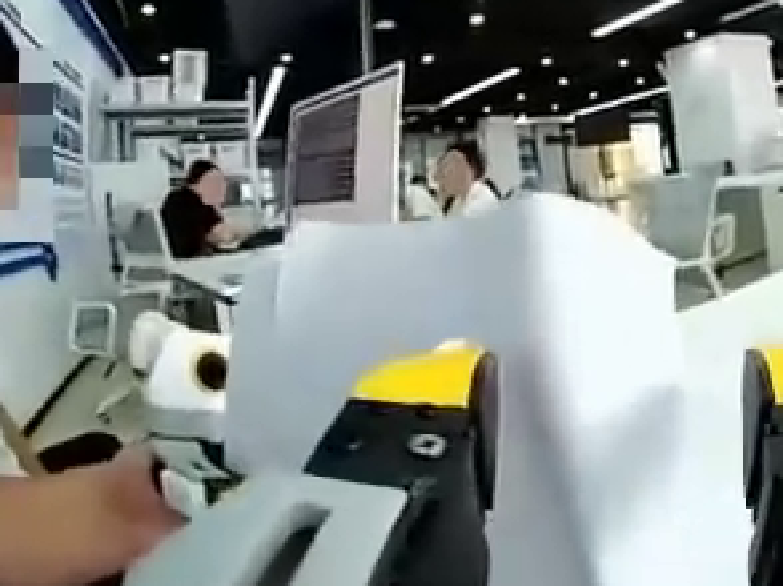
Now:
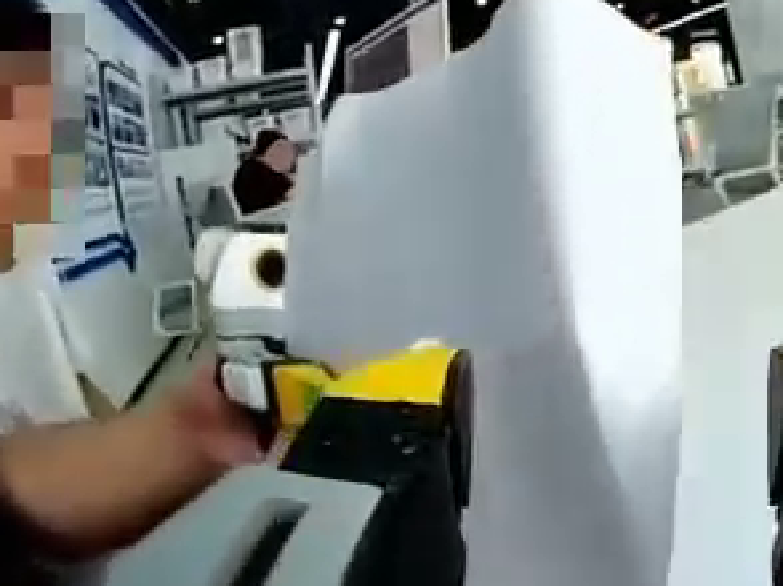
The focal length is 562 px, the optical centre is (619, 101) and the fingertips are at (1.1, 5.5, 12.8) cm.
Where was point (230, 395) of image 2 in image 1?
[176, 500]
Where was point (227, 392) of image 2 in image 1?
[172, 496]
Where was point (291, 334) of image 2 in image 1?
[230, 437]
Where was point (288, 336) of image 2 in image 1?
[227, 440]
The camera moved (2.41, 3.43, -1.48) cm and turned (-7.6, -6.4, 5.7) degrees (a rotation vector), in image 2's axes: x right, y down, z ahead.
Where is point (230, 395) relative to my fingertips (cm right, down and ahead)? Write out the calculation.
Match in image 1: (176, 500)
Lens distortion: too large to triangulate
Depth ≈ 21.4 cm
Right of the camera ≈ -20.7 cm
Down from the camera ≈ 15.7 cm
Offset = (right, down, depth) - fingertips = (-20.7, 15.7, 21.4) - (1.1, 5.5, 12.8) = (-21.8, 10.2, 8.6) cm
Is that point where the fingertips would close? no
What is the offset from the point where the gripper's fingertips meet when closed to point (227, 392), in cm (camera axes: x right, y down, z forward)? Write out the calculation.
Match in image 1: (172, 496)
Lens distortion: too large to triangulate
Depth ≈ 21.8 cm
Right of the camera ≈ -21.2 cm
Down from the camera ≈ 15.8 cm
Offset = (right, down, depth) - fingertips = (-21.2, 15.8, 21.8) - (1.1, 5.5, 12.8) = (-22.3, 10.3, 9.0) cm
Is that point where the fingertips would close? no
